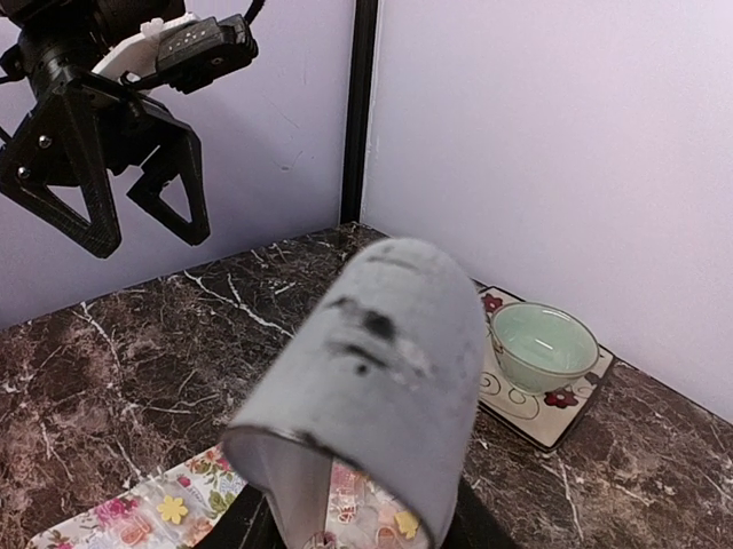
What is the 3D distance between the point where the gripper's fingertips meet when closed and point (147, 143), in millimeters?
245

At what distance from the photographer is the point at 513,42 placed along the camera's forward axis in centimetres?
45.9

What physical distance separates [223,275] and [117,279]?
0.174 metres

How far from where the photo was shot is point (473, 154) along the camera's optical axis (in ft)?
1.865

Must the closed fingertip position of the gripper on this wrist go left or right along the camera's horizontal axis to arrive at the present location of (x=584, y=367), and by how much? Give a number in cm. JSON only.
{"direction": "right", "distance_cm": 21.6}

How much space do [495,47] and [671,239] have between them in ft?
1.182

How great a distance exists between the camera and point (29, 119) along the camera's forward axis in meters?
0.131

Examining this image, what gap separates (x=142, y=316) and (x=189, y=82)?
1.137ft

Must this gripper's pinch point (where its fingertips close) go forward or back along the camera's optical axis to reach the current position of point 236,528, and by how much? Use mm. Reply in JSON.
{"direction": "back", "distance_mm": 33}

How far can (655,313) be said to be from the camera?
414 millimetres

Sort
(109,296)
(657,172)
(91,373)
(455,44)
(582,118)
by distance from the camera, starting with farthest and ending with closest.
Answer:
(455,44) > (109,296) > (582,118) > (657,172) > (91,373)

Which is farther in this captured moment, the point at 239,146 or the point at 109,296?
the point at 239,146

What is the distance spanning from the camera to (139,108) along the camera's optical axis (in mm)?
196

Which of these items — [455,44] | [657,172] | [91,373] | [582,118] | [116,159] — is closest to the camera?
[116,159]

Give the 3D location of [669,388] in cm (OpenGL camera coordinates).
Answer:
(43.9, -15.8, -41.2)

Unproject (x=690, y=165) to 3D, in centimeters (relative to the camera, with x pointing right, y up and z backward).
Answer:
(39.8, 13.2, -33.7)

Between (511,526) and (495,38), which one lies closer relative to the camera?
(511,526)

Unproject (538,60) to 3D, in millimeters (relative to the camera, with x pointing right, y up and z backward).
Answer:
(250, 295, -441)

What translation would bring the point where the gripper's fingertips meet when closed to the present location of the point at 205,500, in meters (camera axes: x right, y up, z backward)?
(-0.115, -0.119, -0.157)

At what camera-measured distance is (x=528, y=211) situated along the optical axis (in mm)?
527

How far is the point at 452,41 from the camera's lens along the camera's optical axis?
52.9 centimetres

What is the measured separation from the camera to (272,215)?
0.688 m

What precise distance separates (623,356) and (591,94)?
36.1 cm

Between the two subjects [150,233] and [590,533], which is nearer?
[590,533]

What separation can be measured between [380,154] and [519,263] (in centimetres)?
32.8

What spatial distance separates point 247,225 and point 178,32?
50.3cm

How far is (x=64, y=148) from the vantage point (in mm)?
147
